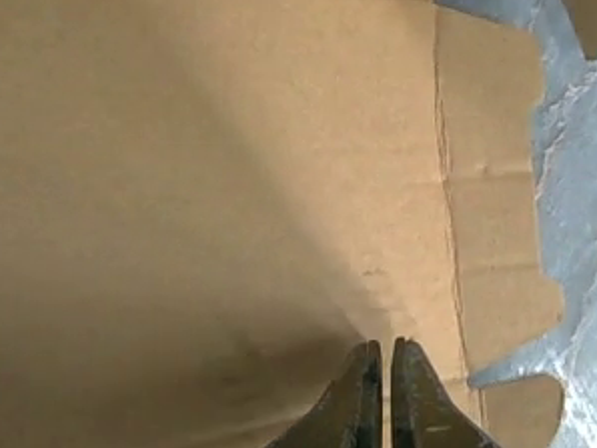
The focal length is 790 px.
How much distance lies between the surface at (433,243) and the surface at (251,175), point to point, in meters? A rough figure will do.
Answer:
0.04 m or so.
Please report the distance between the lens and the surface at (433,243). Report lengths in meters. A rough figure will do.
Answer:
Estimated at 0.16 m.
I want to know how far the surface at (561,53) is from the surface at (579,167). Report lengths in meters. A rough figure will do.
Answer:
Just about 0.03 m.
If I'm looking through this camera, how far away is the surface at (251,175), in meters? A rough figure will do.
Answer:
Maybe 0.14 m.
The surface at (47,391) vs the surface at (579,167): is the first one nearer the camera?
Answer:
Yep
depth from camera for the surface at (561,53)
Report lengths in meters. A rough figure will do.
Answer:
Roughly 0.18 m from the viewpoint.
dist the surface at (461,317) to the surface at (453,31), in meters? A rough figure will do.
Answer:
It comes to 0.06 m.
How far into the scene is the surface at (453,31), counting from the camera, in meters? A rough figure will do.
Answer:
I'd say 0.16 m.
